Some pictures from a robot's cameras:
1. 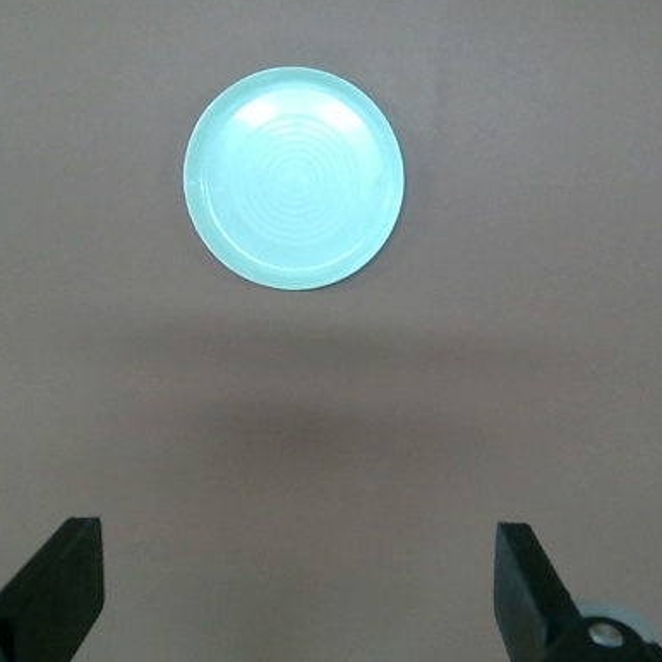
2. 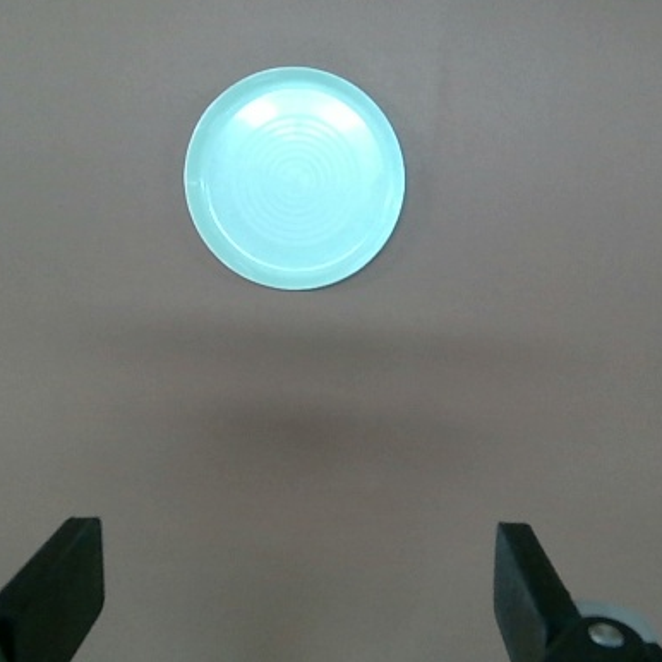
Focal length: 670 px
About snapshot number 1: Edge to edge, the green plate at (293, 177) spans 0.19 metres.
